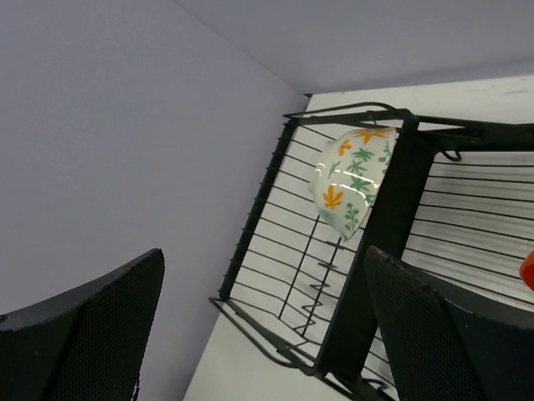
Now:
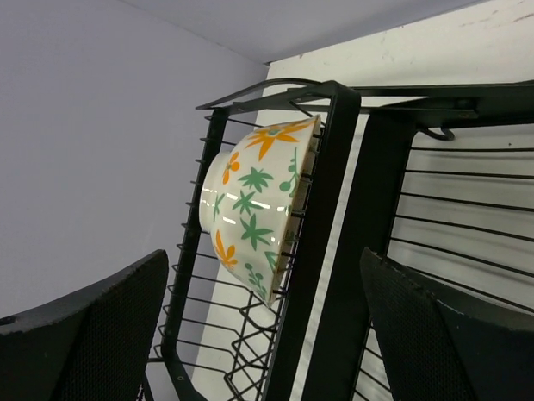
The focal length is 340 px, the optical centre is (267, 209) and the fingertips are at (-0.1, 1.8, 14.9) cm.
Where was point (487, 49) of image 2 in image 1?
[486, 107]
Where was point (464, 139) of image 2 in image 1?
[468, 161]
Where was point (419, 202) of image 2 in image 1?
[435, 195]
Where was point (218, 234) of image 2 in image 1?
[330, 184]
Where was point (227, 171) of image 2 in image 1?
[342, 149]
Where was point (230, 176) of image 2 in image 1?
[344, 152]
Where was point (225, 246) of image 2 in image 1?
[334, 193]
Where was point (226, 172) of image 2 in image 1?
[341, 150]
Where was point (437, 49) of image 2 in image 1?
[453, 103]
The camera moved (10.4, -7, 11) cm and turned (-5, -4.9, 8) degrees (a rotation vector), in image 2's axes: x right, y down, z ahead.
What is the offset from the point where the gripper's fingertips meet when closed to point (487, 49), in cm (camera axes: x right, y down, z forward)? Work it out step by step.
In image 1: (486, 107)
Lens distortion: small, but the shift is too small to rely on once the turn is undone
Depth ~ 23.7 cm
Right of the camera ~ 15.5 cm
Down from the camera ~ -11.3 cm
From the fingertips = (right, down, depth) - fingertips = (15.5, -11.3, 23.7) - (-0.1, 1.8, 14.9) = (15.6, -13.1, 8.8) cm
Between the fingers? no
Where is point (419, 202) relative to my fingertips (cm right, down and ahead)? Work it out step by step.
In image 1: (435, 195)
Lens distortion: small
With the camera's turn undone = (435, 195) rotated by (5, 4.9, -8) degrees = (469, 137)
Shift in y = 137 - 202 = -65 px
Pixels from centre = 137 - 209 = -72 px
Depth = (focal length * move down - pixels from centre * move ahead) / shift = (340 * (-7) - (-72) * 11) / (-65) = (-2380 - (-792)) / (-65) = -1588 / (-65) = 24.4 cm
Right of the camera = (x - centre x) * depth / focal length = (419 - 267) * 24.4 / 340 = 10.9 cm
Down from the camera = (y - centre y) * depth / focal length = (202 - 209) * 24.4 / 340 = -0.5 cm
From the fingertips = (right, down, depth) - fingertips = (10.9, -0.5, 24.4) - (-0.1, 1.8, 14.9) = (11.0, -2.3, 9.5) cm
Between the fingers? no
